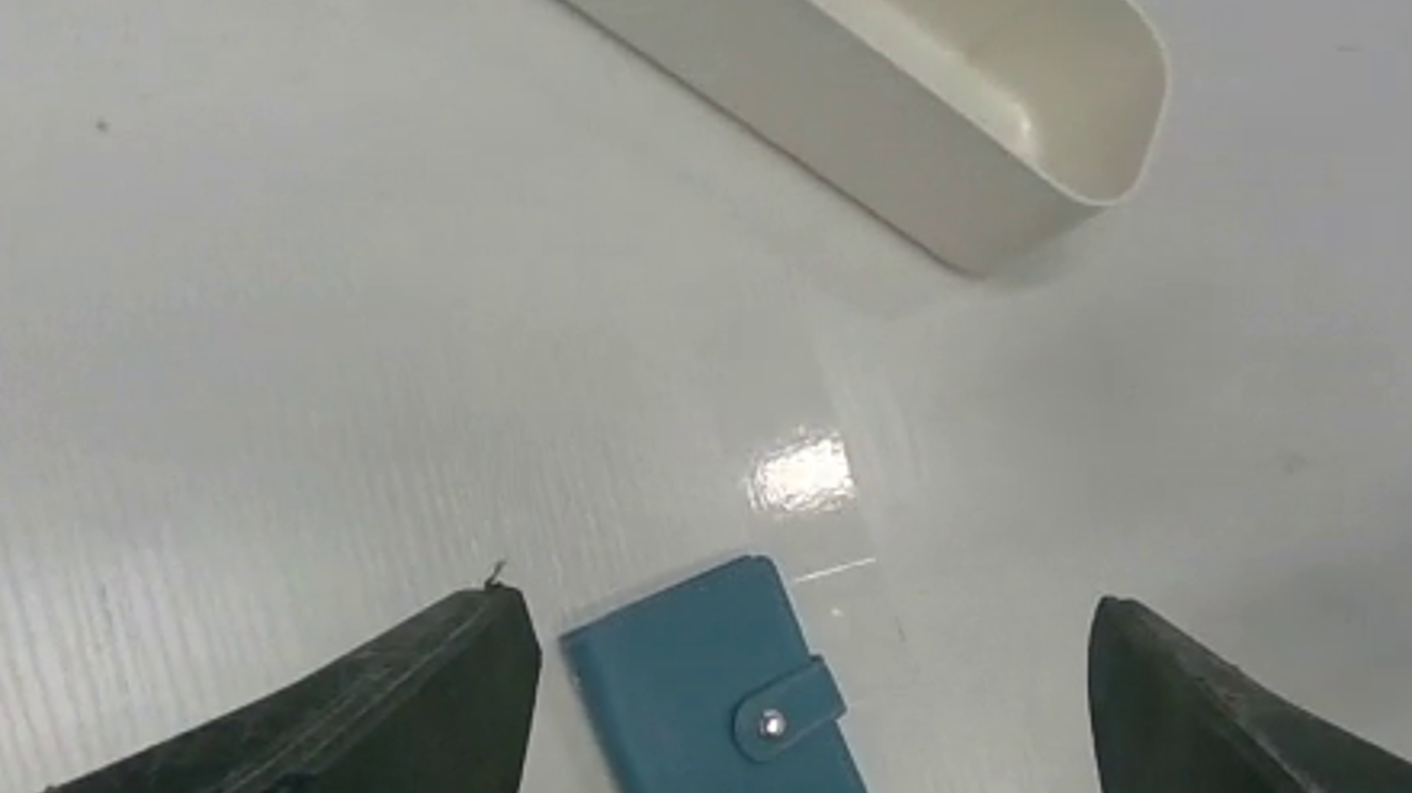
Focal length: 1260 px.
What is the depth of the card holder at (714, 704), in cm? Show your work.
Real size ≈ 7.8 cm
Opposite edges: (620, 792), (838, 697)
Size in pixels = √((838 − 620)² + (792 − 697)²) = 238 px
Depth = focal length × real size / size in pixels = 1260 × 7.8 / 238 = 41.3 cm
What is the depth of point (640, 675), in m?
0.40
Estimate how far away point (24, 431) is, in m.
0.35
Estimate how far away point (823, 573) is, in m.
0.46
